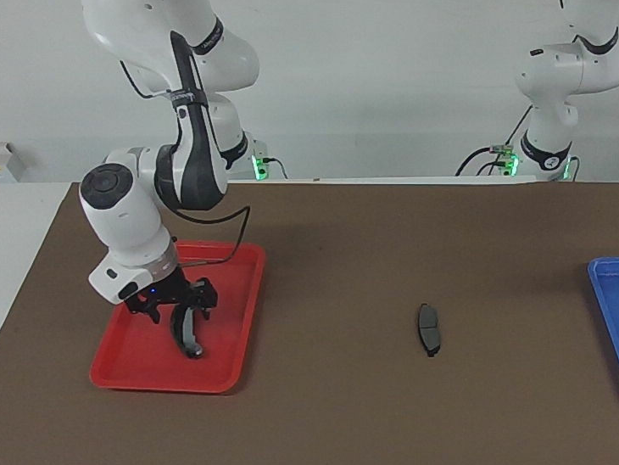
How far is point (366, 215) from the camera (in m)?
1.187
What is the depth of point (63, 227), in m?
1.145
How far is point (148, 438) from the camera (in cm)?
87.8
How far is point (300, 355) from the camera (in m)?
0.977
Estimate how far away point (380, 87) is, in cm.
174.4
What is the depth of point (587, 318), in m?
1.031
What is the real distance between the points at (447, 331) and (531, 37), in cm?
110.2
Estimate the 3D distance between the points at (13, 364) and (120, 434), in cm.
26.5
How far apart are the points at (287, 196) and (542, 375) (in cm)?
69.2
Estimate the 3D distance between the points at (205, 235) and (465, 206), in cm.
59.1
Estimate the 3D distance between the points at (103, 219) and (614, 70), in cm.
103.6
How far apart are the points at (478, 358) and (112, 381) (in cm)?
66.0
